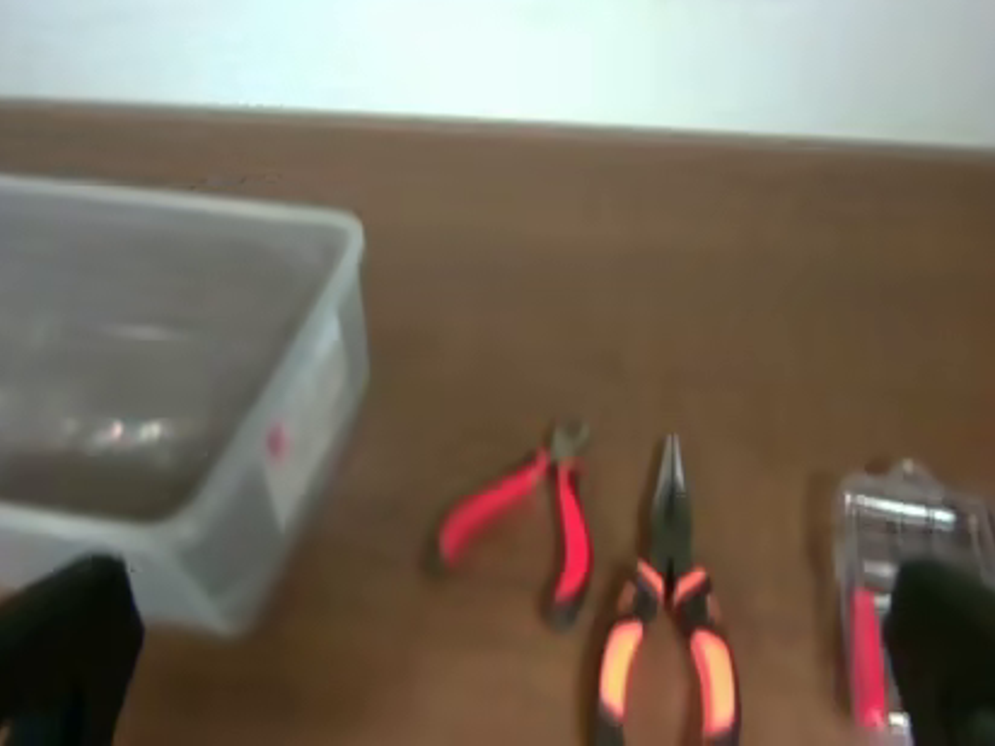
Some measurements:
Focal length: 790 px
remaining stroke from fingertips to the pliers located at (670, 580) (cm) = 18
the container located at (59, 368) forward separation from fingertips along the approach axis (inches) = 13
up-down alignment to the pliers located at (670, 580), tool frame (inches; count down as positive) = +7
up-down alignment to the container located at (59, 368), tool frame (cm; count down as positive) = +15
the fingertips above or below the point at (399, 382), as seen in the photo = below
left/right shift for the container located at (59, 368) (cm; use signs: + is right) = -26
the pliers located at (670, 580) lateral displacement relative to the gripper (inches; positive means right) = +3
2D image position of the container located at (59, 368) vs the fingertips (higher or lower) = higher
